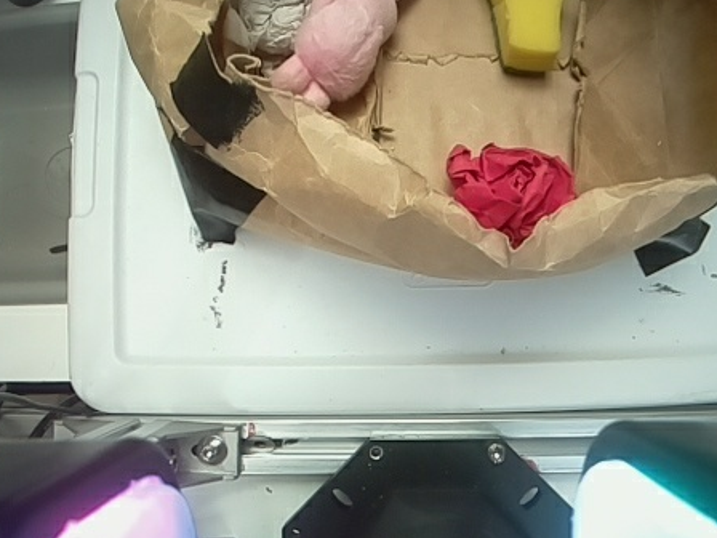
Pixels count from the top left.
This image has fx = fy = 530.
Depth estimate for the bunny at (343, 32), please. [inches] 9.6 in
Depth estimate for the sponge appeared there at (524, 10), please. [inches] 10.1 in
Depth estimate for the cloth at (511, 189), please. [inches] 9.4 in
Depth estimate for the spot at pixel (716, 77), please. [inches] 10.2 in
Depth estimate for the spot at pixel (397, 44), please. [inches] 11.3 in
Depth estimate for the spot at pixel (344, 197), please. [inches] 6.5 in
